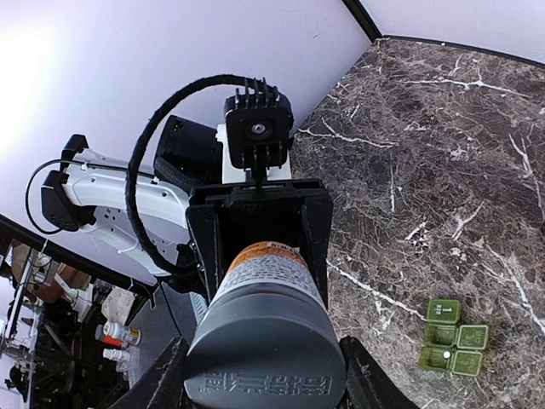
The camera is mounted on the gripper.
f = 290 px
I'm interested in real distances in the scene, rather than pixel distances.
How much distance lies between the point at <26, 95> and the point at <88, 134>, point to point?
roughly 18.1 centimeters
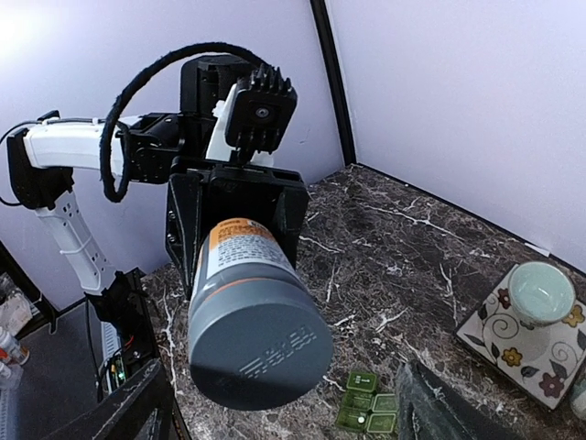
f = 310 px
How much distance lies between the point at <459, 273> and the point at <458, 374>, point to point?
roughly 20.4 centimeters
